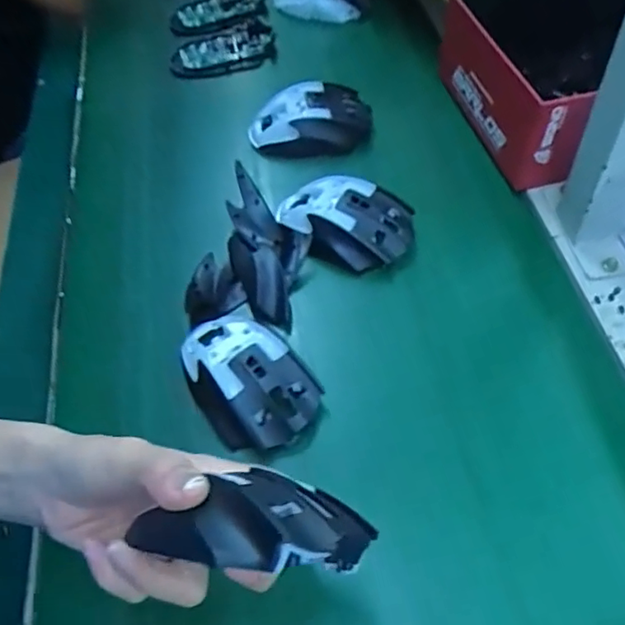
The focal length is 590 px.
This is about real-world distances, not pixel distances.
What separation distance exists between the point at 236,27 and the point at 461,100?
0.308m

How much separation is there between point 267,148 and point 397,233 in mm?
172

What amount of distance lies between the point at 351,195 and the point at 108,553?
318 millimetres

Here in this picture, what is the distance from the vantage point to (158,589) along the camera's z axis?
26.6cm

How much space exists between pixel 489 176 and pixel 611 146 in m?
0.161

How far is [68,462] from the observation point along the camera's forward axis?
28.5 centimetres

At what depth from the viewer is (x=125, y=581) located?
265 millimetres

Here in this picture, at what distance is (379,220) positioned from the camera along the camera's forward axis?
0.471m

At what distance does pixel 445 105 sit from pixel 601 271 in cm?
24.5

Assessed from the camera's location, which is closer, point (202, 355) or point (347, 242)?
point (202, 355)

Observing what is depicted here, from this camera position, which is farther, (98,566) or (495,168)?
(495,168)

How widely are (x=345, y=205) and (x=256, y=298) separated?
0.103m

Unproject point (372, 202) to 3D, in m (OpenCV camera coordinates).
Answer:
(0.048, -0.089, 0.478)

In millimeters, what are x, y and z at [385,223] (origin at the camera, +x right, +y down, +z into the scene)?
(59, -71, 477)

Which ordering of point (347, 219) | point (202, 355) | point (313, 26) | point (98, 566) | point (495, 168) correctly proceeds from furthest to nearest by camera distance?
point (313, 26)
point (495, 168)
point (347, 219)
point (202, 355)
point (98, 566)

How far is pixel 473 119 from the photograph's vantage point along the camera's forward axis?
1.845ft

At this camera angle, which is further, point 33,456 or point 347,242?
point 347,242

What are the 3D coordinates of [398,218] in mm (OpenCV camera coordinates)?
(71, -78, 487)

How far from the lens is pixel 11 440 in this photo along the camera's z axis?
0.304m

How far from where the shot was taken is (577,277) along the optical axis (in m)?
0.457

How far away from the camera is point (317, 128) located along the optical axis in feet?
1.817

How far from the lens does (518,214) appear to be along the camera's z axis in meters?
0.541

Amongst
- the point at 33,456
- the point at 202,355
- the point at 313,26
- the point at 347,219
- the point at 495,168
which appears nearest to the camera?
the point at 33,456
